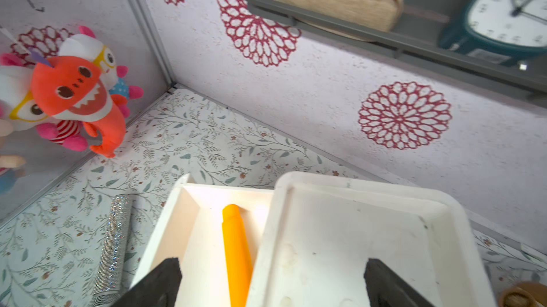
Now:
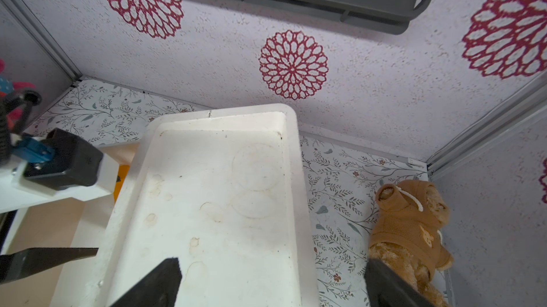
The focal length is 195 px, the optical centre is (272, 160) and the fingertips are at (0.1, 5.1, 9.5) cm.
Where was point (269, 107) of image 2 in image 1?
[425, 194]
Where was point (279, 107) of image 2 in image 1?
[440, 197]
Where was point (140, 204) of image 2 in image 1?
[274, 281]
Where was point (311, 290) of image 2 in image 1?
out of view
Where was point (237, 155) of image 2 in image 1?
[375, 239]
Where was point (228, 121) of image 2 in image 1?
[368, 196]
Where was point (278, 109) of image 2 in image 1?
[439, 199]
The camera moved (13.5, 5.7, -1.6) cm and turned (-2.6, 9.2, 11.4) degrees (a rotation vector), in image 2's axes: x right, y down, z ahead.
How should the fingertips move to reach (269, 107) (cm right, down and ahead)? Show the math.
Same point in image 1: (425, 194)
Lens distortion: small
With the camera's turn undone = (425, 194) rotated by (2.6, -9.2, -11.4) degrees = (382, 157)
Shift in x = 382 − 269 = 113 px
Pixels from centre = 382 − 272 = 110 px
Depth = (focal length × move right − pixels from centre × move ahead) / shift = (195 × 13.5 − 110 × (-1.6)) / 113 = (2632.5 − (-176)) / 113 = 2808.5 / 113 = 24.9 cm
Right of the camera ≈ -0.4 cm
Down from the camera ≈ -6.3 cm
From the fingertips = (right, down, depth) − fingertips = (-0.4, -6.3, 24.9) − (0.1, 5.1, 9.5) = (-0.5, -11.4, 15.4) cm
Is that point where the fingertips would close? no
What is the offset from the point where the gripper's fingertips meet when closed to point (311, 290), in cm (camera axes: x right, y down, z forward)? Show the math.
Same point in image 1: out of view, so can't triangulate
Estimated depth ≈ 15.5 cm
Right of the camera ≈ 3.1 cm
Down from the camera ≈ 9.7 cm
From the fingertips = (right, down, depth) − fingertips = (3.1, 9.7, 15.5) − (0.1, 5.1, 9.5) = (3.0, 4.6, 6.0) cm
Is that point where the fingertips would close? no
